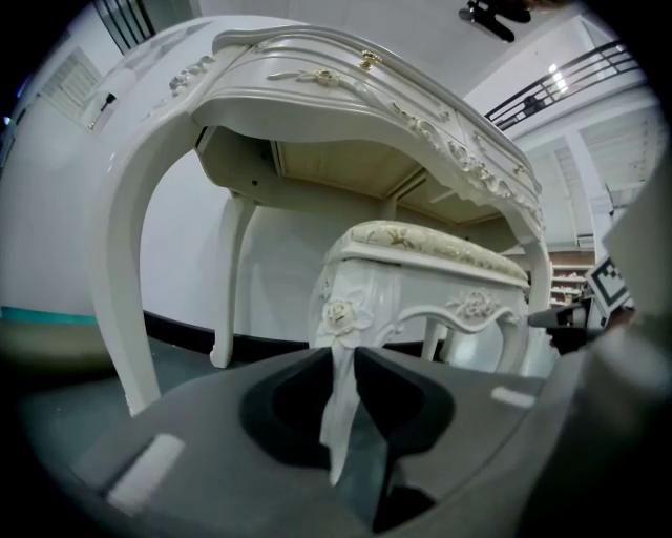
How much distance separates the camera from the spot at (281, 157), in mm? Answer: Close to 326 mm.
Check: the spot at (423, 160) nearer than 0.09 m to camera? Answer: No
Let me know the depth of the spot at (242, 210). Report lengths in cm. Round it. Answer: Maybe 38 cm.
